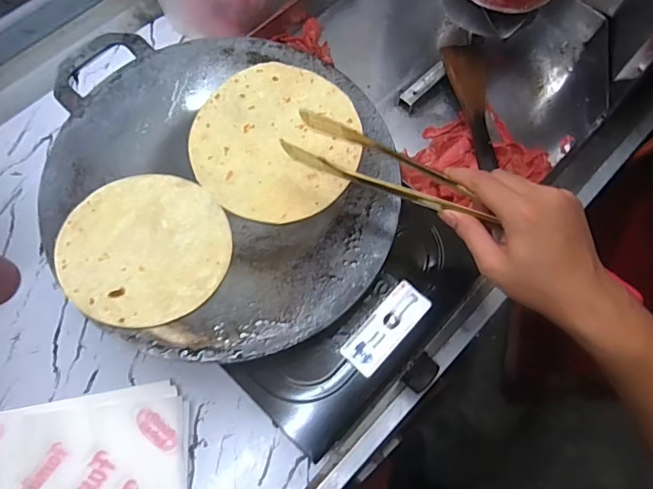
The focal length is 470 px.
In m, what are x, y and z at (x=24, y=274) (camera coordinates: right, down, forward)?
(-0.372, 0.037, 0.592)

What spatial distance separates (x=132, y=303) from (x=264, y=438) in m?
0.208

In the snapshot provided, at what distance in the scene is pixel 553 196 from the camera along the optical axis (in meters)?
0.329

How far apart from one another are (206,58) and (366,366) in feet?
1.199

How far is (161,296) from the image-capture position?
426 millimetres

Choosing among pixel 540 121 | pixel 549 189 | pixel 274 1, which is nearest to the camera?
pixel 549 189

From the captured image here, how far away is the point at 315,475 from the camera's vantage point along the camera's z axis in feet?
1.628

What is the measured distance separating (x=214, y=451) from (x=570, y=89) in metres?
0.639

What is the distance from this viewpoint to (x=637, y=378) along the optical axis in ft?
1.104

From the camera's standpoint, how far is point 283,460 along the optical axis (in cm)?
50.1

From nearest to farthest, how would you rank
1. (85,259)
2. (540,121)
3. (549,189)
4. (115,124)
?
1. (549,189)
2. (85,259)
3. (115,124)
4. (540,121)

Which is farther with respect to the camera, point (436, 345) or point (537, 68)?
point (537, 68)

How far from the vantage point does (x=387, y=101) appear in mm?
610

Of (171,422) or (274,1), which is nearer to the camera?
(171,422)

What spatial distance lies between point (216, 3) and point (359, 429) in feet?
1.919

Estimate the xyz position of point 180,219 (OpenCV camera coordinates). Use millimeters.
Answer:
(-142, -25, 462)

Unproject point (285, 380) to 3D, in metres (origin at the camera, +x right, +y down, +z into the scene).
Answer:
(-0.039, 0.130, 0.449)

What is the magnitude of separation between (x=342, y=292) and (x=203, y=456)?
9.69 inches

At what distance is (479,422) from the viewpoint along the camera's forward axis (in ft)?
5.140

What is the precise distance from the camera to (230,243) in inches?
17.98

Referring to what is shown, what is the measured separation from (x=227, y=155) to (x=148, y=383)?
267mm

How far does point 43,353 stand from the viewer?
550mm

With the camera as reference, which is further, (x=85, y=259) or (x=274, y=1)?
(x=274, y=1)
